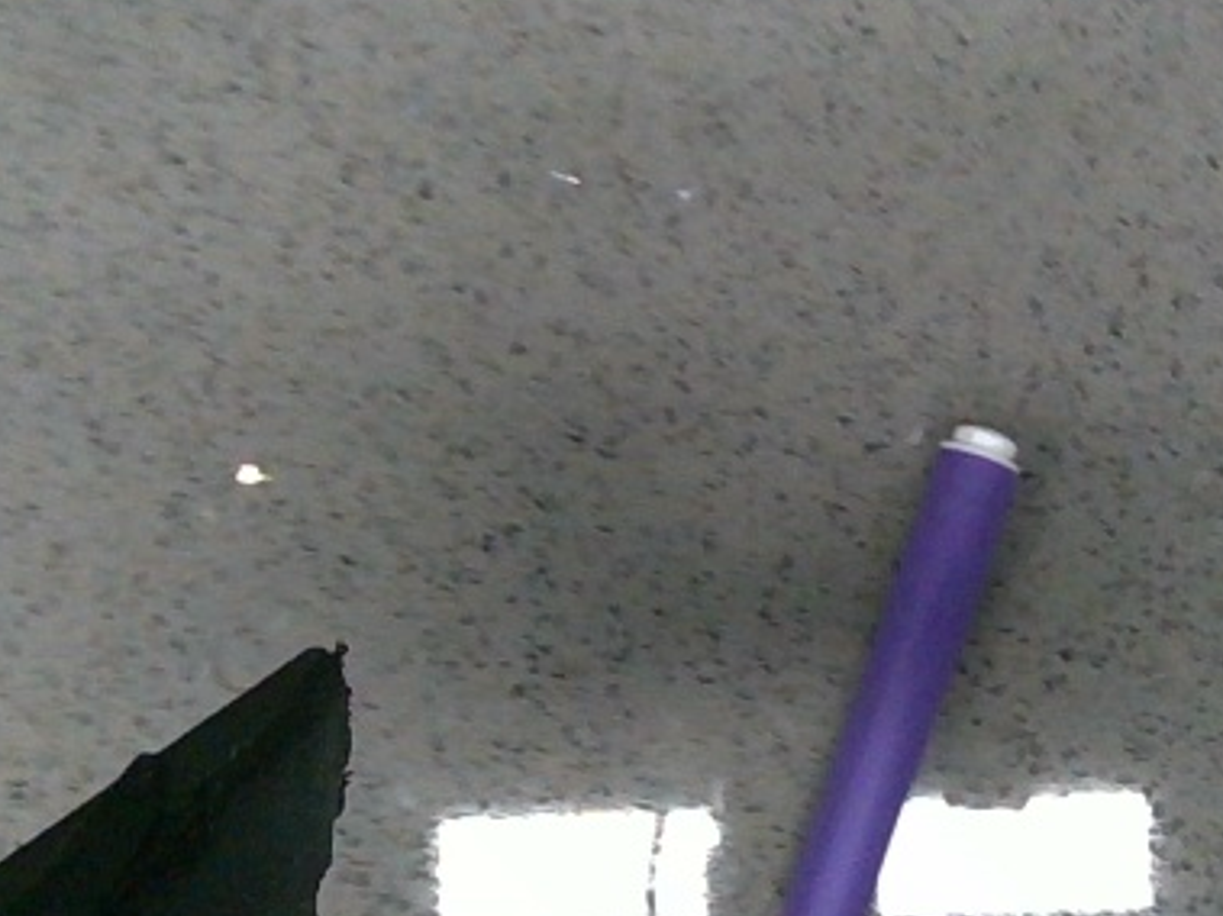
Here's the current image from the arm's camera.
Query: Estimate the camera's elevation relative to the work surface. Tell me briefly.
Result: The camera is 24.5 cm above the work surface.
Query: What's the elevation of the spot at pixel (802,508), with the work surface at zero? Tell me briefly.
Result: Measured up from the work surface, the spot at pixel (802,508) is at 0.0 cm.
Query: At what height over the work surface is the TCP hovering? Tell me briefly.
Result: The fingertips are 14.2 cm off the work surface.
